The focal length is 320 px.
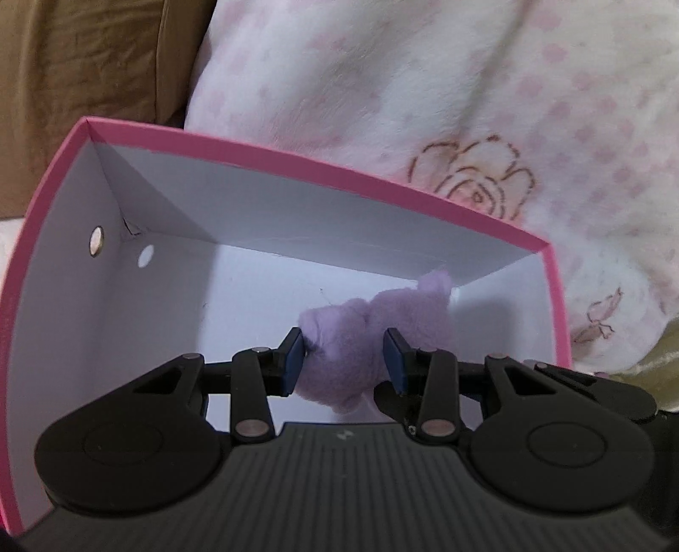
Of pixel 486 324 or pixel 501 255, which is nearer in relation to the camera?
pixel 501 255

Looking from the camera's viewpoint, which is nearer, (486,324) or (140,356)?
(140,356)

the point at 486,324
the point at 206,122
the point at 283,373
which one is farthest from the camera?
the point at 486,324

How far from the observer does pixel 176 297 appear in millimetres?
186

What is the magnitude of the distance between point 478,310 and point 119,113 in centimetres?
28.8

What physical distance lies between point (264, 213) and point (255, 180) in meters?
0.029

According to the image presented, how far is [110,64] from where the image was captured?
110 millimetres

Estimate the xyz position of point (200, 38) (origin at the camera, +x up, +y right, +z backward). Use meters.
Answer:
(0.140, -0.090, -0.148)

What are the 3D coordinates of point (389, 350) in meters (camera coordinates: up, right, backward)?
(-0.037, 0.019, -0.128)

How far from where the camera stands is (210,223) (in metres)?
0.180

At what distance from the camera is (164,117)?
161mm

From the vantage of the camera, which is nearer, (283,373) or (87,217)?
(283,373)

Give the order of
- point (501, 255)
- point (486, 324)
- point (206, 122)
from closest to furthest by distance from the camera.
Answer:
1. point (206, 122)
2. point (501, 255)
3. point (486, 324)

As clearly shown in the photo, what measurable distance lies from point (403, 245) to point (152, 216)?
0.159 metres

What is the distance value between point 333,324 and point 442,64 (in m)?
0.139

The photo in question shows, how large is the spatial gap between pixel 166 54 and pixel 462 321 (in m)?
0.292

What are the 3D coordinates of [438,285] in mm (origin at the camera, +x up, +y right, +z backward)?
(-14, 54, -175)

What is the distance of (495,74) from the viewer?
0.435 feet

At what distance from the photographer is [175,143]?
0.381ft

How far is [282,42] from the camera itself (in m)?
0.126

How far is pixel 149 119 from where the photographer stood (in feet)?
0.494

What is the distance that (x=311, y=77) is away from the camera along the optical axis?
135 mm

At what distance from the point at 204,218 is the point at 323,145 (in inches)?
3.20
